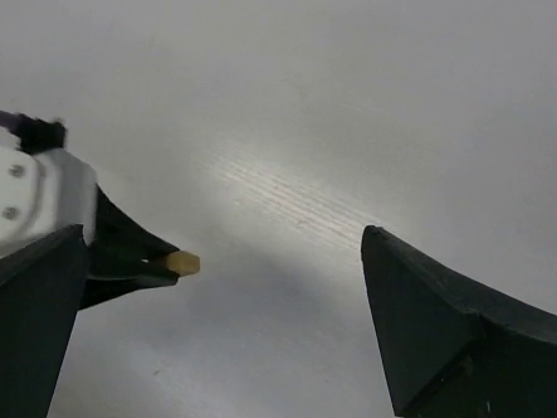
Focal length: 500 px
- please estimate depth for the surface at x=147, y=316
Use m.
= 0.435
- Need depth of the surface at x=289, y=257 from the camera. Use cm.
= 39.9
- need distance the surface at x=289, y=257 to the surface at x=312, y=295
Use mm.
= 34
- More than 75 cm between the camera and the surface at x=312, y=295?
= Nope.
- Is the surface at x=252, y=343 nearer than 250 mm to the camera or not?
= Nope.
